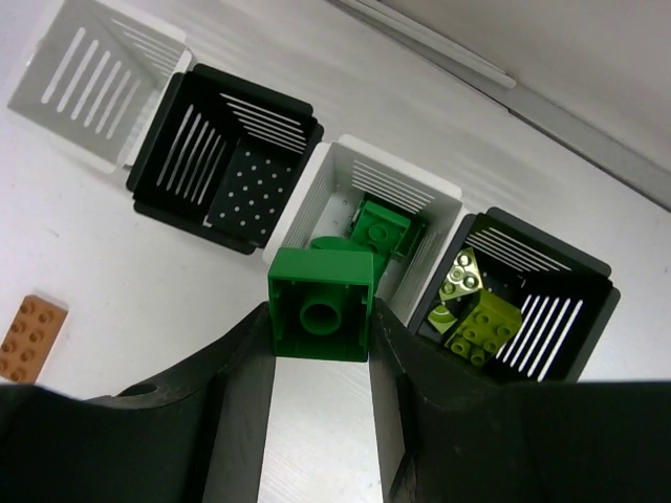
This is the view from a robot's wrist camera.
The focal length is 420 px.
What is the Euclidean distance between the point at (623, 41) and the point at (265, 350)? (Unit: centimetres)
~28.1 cm.

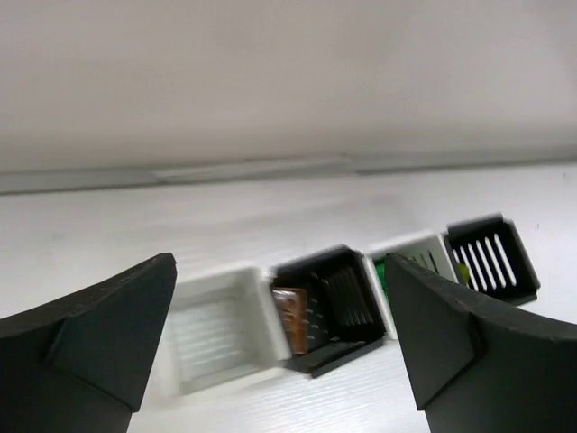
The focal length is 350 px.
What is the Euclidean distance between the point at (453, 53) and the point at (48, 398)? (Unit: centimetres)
~35.6 cm.

